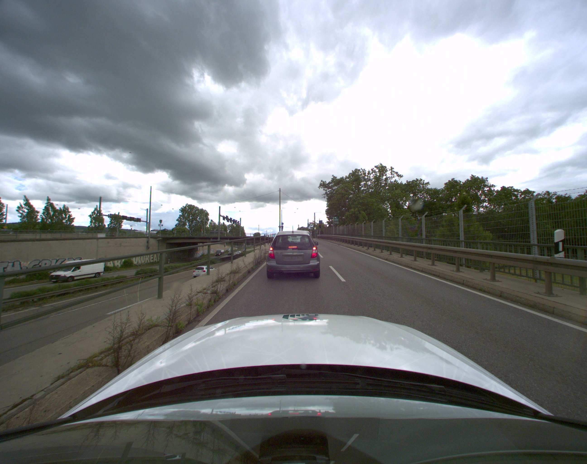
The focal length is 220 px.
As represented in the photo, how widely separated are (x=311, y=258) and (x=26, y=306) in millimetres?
21967

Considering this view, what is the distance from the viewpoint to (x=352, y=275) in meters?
7.60

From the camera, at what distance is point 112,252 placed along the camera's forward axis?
1616 inches

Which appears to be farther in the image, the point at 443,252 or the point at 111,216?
the point at 111,216

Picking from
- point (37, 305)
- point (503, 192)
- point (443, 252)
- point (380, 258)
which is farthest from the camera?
point (503, 192)

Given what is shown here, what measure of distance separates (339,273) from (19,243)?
40.6 meters

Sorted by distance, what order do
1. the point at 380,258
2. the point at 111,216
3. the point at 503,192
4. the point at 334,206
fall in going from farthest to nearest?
the point at 111,216
the point at 503,192
the point at 334,206
the point at 380,258

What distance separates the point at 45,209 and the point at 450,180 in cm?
9834

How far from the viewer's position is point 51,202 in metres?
47.2

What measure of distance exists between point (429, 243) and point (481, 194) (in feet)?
193

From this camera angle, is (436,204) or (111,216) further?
(111,216)

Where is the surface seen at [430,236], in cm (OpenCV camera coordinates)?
(627, 28, 1034)

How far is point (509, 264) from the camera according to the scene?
5362 mm

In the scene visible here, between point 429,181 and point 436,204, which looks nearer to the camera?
point 436,204

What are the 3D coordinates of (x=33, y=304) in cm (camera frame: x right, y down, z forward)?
(-1922, 531, 1600)

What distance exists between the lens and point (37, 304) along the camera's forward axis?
52.8 ft

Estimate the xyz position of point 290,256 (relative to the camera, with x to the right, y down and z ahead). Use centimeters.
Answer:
(-23, 79, 691)

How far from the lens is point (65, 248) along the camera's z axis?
3255 centimetres

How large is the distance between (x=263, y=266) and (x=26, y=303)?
763 inches

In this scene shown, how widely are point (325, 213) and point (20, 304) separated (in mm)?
40095

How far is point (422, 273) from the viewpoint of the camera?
784 centimetres

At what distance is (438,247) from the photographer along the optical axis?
8157mm

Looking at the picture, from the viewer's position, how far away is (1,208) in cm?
3333
